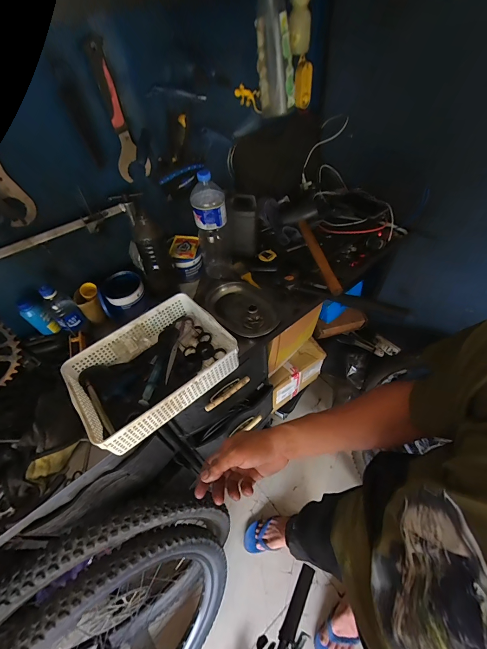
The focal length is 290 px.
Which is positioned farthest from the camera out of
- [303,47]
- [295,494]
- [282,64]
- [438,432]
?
[295,494]

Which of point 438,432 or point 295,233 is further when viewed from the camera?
point 295,233

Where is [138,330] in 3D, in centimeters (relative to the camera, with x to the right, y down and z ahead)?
(-26.1, 1.5, 72.1)

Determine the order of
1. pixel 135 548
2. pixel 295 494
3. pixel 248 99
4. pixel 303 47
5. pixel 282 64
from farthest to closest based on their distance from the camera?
pixel 295 494, pixel 248 99, pixel 135 548, pixel 303 47, pixel 282 64

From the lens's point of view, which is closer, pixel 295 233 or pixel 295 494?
pixel 295 233

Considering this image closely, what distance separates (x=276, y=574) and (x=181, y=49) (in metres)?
1.61

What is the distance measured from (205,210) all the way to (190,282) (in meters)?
0.24

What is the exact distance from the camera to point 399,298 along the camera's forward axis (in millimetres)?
1110

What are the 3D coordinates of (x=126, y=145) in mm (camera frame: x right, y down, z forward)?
(-258, -396, 642)

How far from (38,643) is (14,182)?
878mm

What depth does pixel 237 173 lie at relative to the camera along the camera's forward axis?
0.89 metres

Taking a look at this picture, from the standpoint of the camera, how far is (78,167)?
616mm

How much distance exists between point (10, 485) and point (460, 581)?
0.68 m

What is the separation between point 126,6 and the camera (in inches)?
19.17

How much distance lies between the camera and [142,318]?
2.357 feet

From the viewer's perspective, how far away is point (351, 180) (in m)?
1.01

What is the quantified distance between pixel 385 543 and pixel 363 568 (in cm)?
17.7

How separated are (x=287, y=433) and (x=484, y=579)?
0.27 m

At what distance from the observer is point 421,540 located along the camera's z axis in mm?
265

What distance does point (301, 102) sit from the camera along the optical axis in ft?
2.94

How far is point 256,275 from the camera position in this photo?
885 mm

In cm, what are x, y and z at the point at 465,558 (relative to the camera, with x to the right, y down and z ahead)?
(15.7, 16.6, 20.6)

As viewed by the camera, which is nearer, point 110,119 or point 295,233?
point 110,119
